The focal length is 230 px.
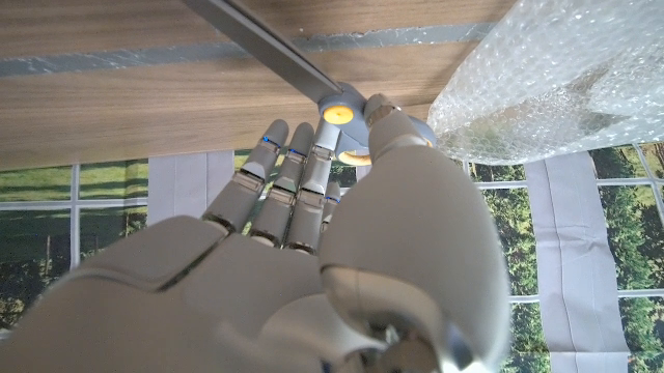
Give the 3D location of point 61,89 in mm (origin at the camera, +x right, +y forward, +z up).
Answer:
(-239, 201, 84)

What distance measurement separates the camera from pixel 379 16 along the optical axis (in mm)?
161

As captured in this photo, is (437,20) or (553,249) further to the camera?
(553,249)

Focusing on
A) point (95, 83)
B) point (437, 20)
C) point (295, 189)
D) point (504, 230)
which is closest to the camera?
point (295, 189)

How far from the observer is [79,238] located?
404 millimetres

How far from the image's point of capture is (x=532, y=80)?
19.0 centimetres

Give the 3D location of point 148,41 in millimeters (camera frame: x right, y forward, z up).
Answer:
(-131, 161, 98)

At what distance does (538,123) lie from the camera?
29.8 centimetres

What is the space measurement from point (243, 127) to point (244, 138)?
47 millimetres

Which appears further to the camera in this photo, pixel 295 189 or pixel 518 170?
pixel 518 170

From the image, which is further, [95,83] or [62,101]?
[62,101]

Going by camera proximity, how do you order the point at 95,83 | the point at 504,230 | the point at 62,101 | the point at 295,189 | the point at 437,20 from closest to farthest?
the point at 295,189
the point at 437,20
the point at 95,83
the point at 62,101
the point at 504,230

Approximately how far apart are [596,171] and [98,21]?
0.750 m

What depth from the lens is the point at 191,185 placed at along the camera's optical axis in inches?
16.63

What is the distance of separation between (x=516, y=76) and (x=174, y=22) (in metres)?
0.253

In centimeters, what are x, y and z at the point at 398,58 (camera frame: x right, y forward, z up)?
(5.8, 21.2, 11.6)

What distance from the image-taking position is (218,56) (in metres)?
0.183

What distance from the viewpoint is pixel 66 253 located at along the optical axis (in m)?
0.401

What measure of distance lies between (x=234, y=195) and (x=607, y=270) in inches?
26.18

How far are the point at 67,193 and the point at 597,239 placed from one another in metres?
0.978

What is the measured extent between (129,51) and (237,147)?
0.253 meters

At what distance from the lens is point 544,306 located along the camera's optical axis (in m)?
0.425

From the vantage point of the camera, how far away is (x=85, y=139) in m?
0.308
